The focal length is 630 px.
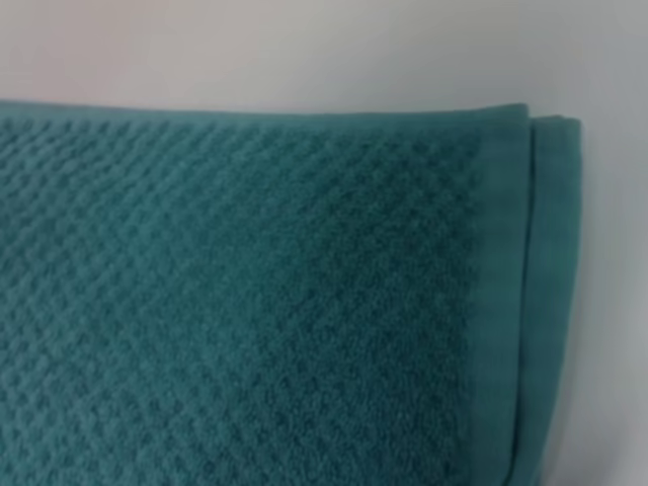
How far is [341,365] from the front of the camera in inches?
6.71

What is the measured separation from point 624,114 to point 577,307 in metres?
0.057

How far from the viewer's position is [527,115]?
180 millimetres

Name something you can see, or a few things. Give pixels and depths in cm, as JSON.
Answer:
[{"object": "towel", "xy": [253, 304], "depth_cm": 17.6}]

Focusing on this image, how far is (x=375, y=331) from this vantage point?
0.561 ft

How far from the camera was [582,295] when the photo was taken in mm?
175

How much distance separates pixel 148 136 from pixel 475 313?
0.360 feet

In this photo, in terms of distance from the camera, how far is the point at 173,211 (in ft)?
0.604

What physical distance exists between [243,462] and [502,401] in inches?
2.79

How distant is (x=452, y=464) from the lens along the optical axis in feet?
0.544

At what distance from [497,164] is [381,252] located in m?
0.041

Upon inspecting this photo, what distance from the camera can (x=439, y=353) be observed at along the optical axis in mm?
169

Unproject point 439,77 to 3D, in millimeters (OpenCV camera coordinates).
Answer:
(39, -47, 185)

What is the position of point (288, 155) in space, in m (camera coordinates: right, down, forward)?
(-0.006, -0.024, 0.185)

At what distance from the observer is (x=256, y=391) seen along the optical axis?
172 mm
